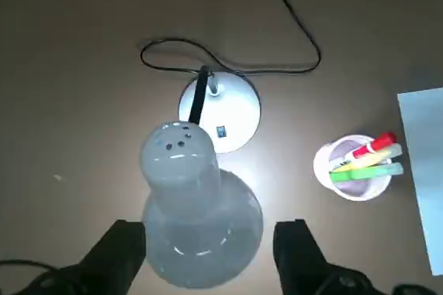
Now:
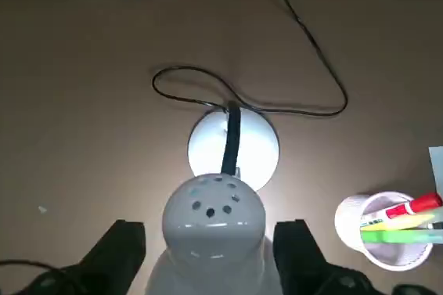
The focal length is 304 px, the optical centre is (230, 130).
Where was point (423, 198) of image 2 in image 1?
[381, 138]
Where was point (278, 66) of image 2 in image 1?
[255, 29]
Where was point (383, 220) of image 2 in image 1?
[351, 160]
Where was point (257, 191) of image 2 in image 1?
[243, 145]
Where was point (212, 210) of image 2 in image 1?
[170, 145]
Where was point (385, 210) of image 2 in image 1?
[352, 152]
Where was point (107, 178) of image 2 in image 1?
[111, 145]
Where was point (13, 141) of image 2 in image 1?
[25, 120]
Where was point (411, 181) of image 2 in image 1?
[381, 125]
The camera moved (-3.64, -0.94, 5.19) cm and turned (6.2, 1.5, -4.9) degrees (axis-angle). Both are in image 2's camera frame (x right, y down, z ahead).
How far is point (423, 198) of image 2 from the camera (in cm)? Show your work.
Same point in image 1: (381, 138)
Lens distortion: small
Corrected for the turn = (381, 138) rotated by (-6.2, -1.5, 4.9) degrees = (370, 183)
Shift in x = 370 - 423 = -53 px
Pixels from centre = 370 - 230 = 140 px
Depth = (focal length * move right - pixels from centre * move ahead) / shift = (304 * (-3.64) - 140 * 5.19) / (-53) = (-1106.56 - 726.6) / (-53) = -1833.16 / (-53) = 34.6 cm
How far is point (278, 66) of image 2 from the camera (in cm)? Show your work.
Same point in image 1: (255, 29)
Lens distortion: small
Corrected for the turn = (255, 29) rotated by (-6.2, -1.5, 4.9) degrees = (253, 67)
Shift in x = 253 - 278 = -25 px
Pixels from centre = 253 - 230 = 23 px
Depth = (focal length * move right - pixels from centre * move ahead) / shift = (304 * (-3.64) - 23 * 5.19) / (-25) = (-1106.56 - 119.37) / (-25) = -1225.93 / (-25) = 49.0 cm
